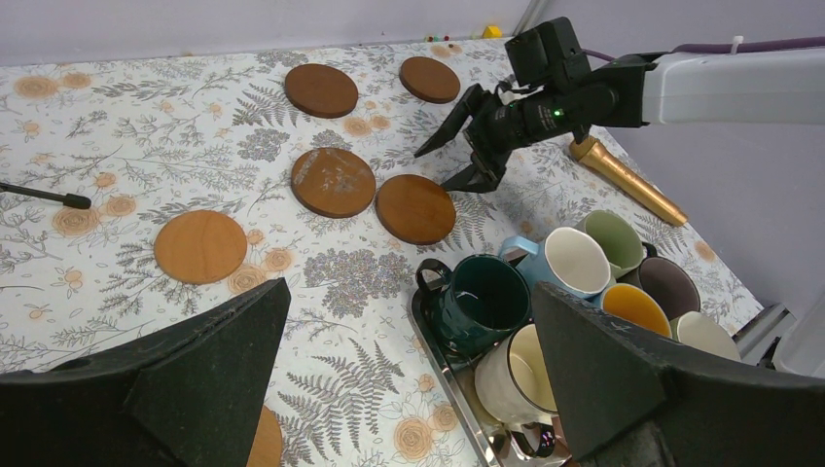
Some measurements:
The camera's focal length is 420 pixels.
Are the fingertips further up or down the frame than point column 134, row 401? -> In the frame, the fingertips appear further up.
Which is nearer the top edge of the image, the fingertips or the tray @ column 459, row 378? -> The fingertips are nearer the top of the image than the tray @ column 459, row 378.
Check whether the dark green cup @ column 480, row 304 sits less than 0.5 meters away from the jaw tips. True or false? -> True
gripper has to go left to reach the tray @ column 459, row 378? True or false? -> False
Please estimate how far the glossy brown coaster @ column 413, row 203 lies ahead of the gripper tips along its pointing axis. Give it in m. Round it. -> 0.31 meters or so.
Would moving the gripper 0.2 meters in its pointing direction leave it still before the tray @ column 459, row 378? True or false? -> False
